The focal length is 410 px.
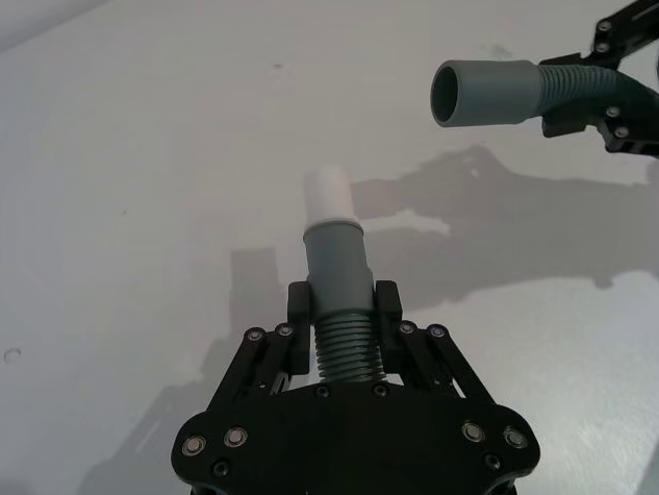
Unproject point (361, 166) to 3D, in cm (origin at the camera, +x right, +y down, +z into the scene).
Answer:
(2.1, -5.4, 27.2)

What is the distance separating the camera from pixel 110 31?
29.8cm

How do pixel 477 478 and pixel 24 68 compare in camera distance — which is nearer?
pixel 477 478

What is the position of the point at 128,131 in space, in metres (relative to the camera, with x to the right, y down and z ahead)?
(-0.125, -0.072, 0.253)

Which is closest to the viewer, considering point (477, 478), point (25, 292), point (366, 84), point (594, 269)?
point (477, 478)

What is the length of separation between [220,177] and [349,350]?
0.477 feet

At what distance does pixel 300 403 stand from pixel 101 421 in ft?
0.371

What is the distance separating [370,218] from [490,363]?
4.15 inches

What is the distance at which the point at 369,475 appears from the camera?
9.0 centimetres

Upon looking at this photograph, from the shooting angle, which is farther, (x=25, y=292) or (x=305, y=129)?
(x=305, y=129)

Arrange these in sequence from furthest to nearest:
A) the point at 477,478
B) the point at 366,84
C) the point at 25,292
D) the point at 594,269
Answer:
1. the point at 366,84
2. the point at 594,269
3. the point at 25,292
4. the point at 477,478

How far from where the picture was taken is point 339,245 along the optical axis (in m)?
0.165

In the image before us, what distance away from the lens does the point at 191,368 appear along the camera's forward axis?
188mm

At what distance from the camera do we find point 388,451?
9.4 cm

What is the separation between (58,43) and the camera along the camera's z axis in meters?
0.284

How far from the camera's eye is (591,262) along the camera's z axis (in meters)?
0.257

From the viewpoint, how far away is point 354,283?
0.521 feet

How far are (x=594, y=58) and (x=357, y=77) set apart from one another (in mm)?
179

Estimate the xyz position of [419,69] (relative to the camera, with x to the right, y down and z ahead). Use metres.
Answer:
(0.074, -0.147, 0.337)

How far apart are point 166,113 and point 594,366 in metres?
0.299

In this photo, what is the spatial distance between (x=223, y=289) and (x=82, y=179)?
10.6 cm

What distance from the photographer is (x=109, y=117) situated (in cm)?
25.7

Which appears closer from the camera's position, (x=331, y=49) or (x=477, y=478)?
(x=477, y=478)
